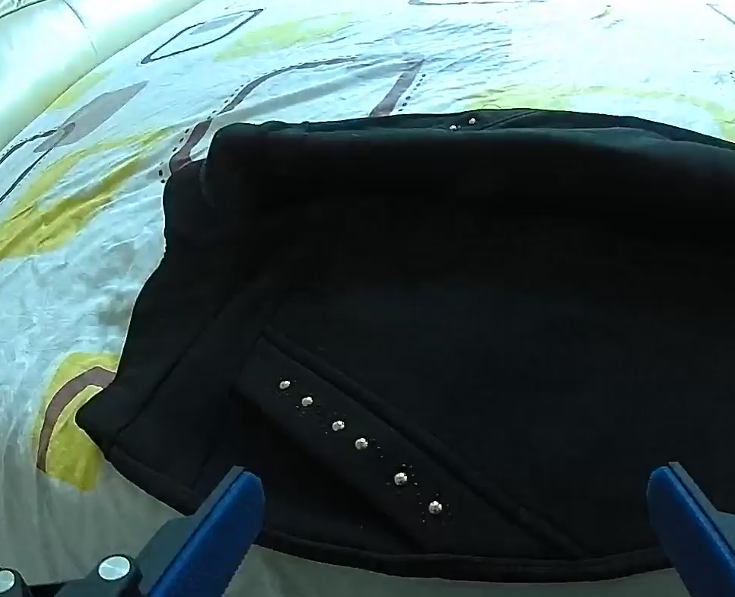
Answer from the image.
[request] How much more distant from the viewpoint is the spot at pixel (x=356, y=39) than the spot at pixel (x=210, y=113)?
A: 4 centimetres
B: 8 centimetres
[reply] B
[request] How far from the camera would you say the spot at pixel (x=298, y=53) is?
A: 30 centimetres
B: 16 centimetres
C: 55 centimetres
D: 102 centimetres
[reply] C
[request] Which is at less depth: the spot at pixel (x=478, y=551) or the spot at pixel (x=210, y=135)?
A: the spot at pixel (x=478, y=551)
B: the spot at pixel (x=210, y=135)
[reply] A
[request] What is the true 3D distance from the spot at pixel (x=210, y=113) to the spot at pixel (x=298, y=53)?
A: 8 centimetres
B: 12 centimetres
C: 23 centimetres
D: 16 centimetres
[reply] D
